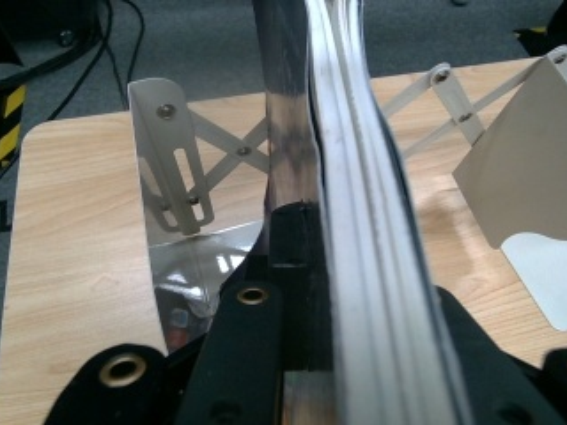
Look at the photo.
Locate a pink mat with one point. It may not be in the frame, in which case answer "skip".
skip
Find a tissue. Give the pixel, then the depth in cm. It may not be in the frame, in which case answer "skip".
skip
Estimate how far from the lens the spot at <181, 107> is.
20.0 centimetres.
